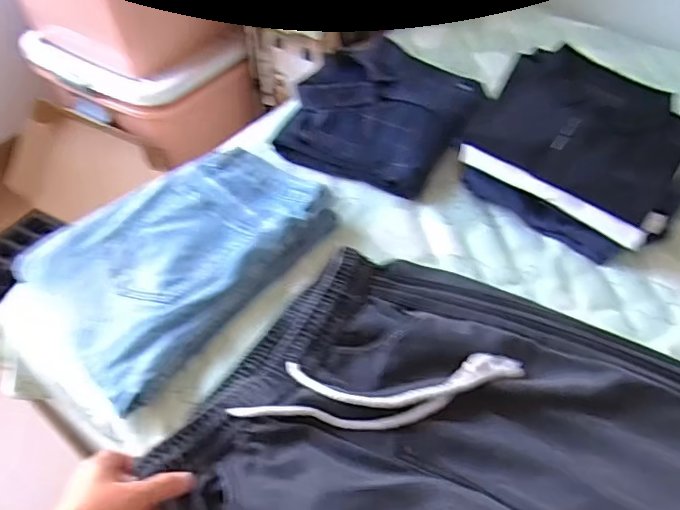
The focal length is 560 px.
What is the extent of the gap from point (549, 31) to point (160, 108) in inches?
34.06

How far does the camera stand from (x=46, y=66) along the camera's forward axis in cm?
138.8

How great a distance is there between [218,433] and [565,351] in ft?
1.26

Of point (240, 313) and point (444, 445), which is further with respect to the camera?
point (240, 313)

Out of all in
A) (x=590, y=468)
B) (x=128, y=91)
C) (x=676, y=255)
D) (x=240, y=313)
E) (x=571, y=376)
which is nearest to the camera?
(x=590, y=468)

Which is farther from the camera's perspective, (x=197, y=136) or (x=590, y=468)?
(x=197, y=136)

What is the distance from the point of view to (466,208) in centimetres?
81.5

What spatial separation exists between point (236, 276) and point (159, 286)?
0.300ft

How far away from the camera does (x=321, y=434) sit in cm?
56.6

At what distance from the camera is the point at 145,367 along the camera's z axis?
0.60 metres

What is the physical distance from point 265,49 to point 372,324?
36.25 inches

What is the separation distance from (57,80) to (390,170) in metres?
1.02

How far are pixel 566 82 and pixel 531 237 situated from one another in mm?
224

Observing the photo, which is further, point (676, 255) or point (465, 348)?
point (676, 255)

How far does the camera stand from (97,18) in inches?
60.92

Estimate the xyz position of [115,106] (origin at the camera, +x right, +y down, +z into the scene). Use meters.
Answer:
(-0.528, -0.350, 1.328)

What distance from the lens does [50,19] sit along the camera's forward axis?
60.36 inches

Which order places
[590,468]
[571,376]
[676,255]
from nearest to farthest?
[590,468] → [571,376] → [676,255]

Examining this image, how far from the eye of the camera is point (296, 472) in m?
0.53

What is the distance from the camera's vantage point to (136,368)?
60.2 cm

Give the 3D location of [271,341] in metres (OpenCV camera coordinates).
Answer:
(-0.078, 0.099, 0.640)

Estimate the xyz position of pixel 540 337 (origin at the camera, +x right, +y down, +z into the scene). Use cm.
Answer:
(22.7, 9.3, 62.7)

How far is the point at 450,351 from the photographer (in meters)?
0.62
